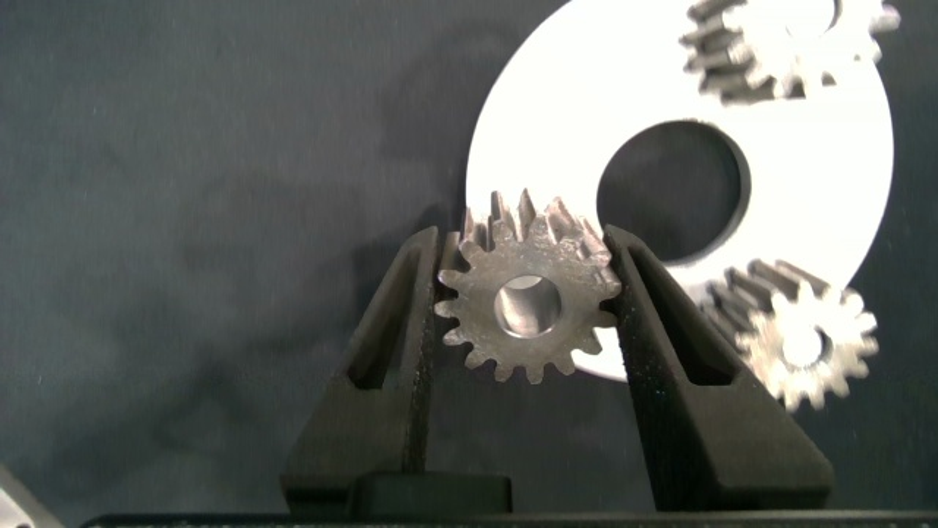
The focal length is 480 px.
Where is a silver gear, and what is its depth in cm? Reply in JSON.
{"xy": [519, 321], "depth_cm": 11.0}
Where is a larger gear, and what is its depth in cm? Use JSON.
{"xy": [773, 44], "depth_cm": 11.8}
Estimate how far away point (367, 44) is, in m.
0.15
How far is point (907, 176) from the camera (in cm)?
15.4
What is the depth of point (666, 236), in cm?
16.4
